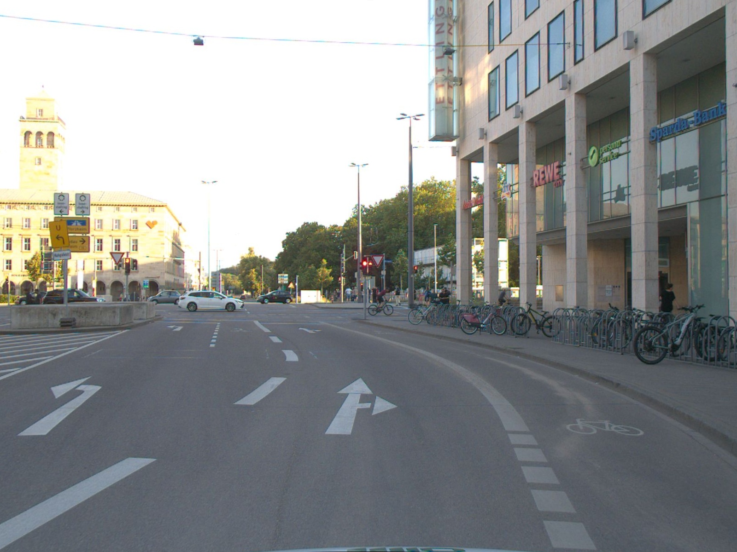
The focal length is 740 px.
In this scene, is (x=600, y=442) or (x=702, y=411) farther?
(x=702, y=411)

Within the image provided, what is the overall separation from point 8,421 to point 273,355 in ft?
28.5

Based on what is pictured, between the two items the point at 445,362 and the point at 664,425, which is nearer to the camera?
the point at 664,425

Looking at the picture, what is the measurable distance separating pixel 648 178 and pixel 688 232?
13.9 ft

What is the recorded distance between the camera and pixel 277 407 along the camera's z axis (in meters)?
8.79

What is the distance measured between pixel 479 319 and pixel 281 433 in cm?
1965

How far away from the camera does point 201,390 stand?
10.3m

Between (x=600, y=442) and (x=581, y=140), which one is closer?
(x=600, y=442)

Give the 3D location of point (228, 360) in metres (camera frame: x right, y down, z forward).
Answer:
(-2.77, 1.60, 14.71)

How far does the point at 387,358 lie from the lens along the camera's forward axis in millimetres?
15928

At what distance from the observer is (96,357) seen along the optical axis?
15275 millimetres

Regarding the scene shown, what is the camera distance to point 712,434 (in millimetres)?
7562

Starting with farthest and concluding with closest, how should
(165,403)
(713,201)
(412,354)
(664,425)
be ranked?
(713,201) > (412,354) > (165,403) > (664,425)

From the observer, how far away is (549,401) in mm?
9662

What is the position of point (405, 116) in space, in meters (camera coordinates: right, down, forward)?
(2.97, -12.19, 59.45)

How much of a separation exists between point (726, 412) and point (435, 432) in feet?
11.2

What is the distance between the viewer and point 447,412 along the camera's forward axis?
8732mm

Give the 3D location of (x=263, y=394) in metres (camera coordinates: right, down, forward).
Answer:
(-1.40, 1.51, 9.91)

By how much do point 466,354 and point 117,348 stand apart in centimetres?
816

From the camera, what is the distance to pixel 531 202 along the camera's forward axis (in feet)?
115

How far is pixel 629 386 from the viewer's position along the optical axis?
35.8 ft

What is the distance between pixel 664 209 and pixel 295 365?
2125 cm

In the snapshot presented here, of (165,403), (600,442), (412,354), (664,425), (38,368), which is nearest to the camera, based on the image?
(600,442)
